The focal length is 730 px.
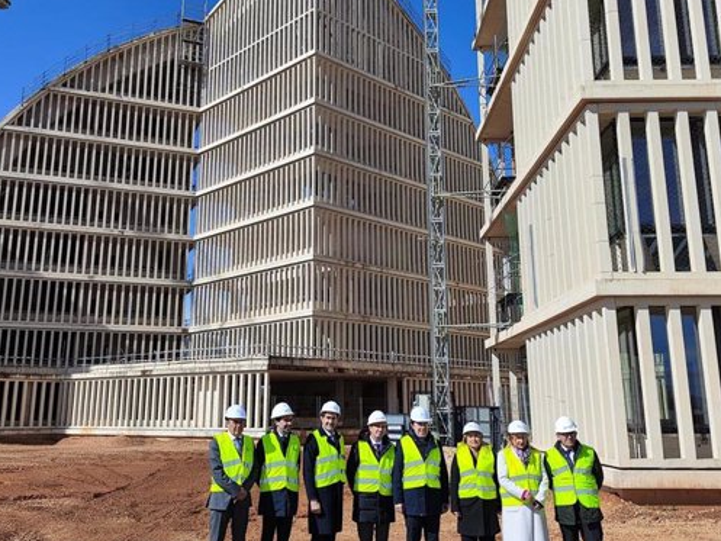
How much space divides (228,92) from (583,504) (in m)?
47.1

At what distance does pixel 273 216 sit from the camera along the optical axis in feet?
149

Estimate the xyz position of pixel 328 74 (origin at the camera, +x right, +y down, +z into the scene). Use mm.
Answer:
(-2031, -12440, 45582)

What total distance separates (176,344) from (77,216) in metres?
10.8

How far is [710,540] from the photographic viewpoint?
10504 mm

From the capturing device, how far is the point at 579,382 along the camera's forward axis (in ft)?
49.6

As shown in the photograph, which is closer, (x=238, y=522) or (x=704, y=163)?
(x=238, y=522)

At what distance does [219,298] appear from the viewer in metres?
48.2

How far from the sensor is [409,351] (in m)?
46.5

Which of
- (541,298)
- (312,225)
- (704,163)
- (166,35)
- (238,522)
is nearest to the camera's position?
(238,522)

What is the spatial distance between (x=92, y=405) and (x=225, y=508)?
112ft

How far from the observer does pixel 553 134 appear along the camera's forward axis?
16.0m

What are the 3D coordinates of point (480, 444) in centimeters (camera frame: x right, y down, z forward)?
(128, 185, 789)

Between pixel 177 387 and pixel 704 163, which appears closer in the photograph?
pixel 704 163

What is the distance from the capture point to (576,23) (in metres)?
14.9

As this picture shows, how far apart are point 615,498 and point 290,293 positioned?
104ft

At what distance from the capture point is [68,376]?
132ft

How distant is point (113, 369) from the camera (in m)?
39.0

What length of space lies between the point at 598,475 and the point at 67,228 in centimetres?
4575

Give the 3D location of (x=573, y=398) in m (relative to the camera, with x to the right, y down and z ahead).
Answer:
(4.49, 2.68, 15.60)

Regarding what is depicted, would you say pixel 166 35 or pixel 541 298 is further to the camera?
pixel 166 35

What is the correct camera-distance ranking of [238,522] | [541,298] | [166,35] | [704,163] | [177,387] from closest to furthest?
[238,522] < [704,163] < [541,298] < [177,387] < [166,35]

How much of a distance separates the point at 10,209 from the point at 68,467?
2944 cm
